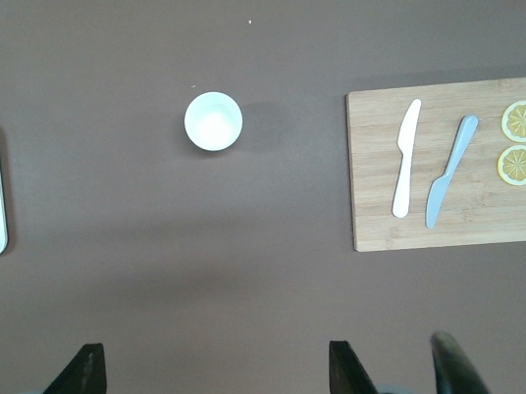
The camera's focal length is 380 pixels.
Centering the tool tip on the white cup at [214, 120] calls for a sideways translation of 2.5 centimeters left.
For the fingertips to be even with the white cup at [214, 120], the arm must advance 40.1 centimeters.
